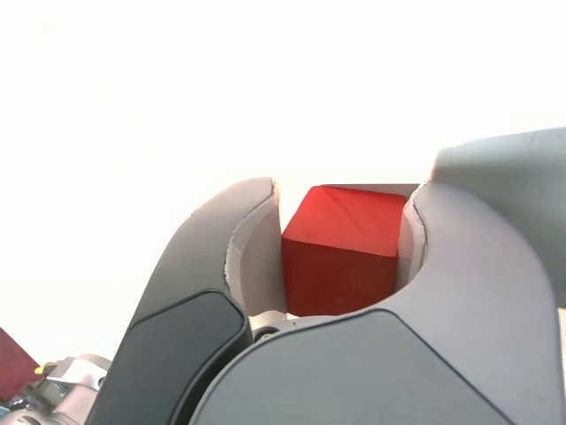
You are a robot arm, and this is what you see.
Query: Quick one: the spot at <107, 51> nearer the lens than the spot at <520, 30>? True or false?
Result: False
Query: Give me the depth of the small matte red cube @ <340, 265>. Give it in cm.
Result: 11.0cm
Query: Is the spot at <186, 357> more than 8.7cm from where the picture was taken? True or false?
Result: False
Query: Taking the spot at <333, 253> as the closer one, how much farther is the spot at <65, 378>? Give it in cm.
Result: 26.6cm
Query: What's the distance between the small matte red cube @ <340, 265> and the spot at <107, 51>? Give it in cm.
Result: 13.8cm
